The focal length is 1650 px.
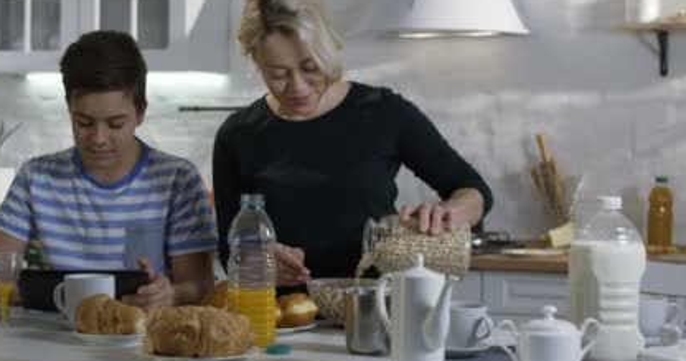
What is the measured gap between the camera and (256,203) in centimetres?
282

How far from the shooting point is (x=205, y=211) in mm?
3173

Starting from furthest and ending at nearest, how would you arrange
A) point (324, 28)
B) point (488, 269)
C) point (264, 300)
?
point (488, 269) > point (324, 28) > point (264, 300)

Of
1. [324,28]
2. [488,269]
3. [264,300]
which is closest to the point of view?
[264,300]

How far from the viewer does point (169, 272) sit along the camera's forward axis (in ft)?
10.5

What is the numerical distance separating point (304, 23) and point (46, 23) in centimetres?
290

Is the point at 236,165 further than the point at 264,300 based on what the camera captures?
Yes

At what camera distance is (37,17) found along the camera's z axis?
6001 millimetres

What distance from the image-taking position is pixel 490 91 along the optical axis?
5673 millimetres

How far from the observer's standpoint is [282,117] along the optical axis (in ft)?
11.4

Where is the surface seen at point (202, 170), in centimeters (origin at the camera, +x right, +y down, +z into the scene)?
(-52, -4, 605)

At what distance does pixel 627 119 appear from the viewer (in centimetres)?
552

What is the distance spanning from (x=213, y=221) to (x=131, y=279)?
0.30m

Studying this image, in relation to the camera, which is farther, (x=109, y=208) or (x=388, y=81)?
(x=388, y=81)

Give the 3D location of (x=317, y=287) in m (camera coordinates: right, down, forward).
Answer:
(-0.05, 0.20, 3.04)

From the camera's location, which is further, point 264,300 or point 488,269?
point 488,269

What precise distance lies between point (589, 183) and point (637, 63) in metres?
0.43

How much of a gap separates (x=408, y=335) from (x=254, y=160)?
1086 mm

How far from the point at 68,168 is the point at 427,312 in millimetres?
951

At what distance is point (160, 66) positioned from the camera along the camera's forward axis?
5.80 metres

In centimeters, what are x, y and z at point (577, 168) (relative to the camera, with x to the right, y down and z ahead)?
(79, -4, 555)

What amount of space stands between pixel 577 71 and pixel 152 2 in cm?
152

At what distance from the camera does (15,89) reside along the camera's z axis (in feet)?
20.8
